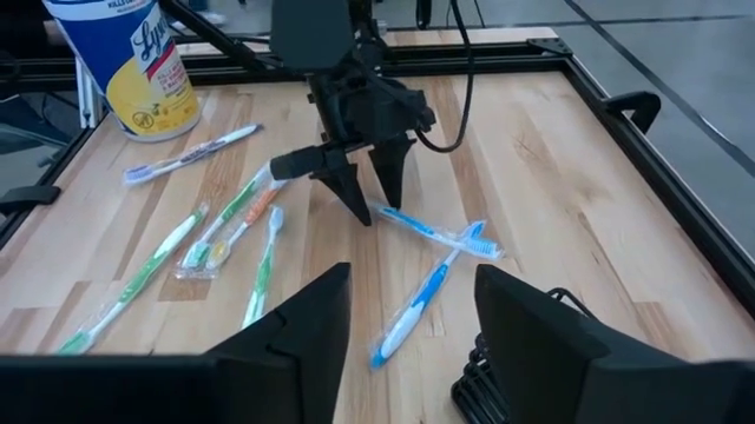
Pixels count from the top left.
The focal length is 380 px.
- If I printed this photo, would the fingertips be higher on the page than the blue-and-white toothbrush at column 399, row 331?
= yes
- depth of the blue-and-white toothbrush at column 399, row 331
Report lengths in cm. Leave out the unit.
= 32.4
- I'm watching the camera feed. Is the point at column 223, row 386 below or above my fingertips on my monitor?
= below
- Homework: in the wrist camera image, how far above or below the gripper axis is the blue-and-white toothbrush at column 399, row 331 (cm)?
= down: 15.2
